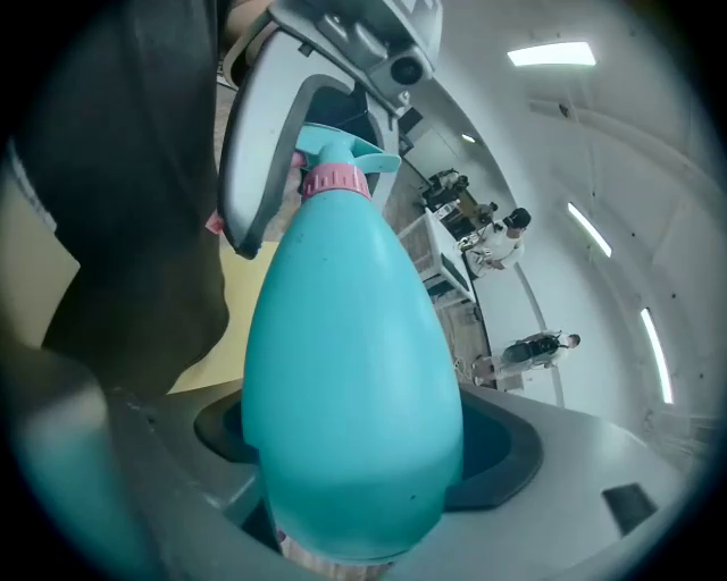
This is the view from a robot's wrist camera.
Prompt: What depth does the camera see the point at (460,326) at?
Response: 325.7 centimetres

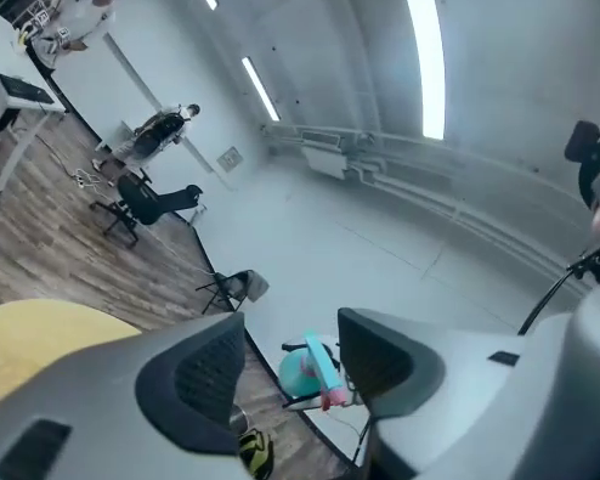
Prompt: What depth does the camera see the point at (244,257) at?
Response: 363.6 centimetres

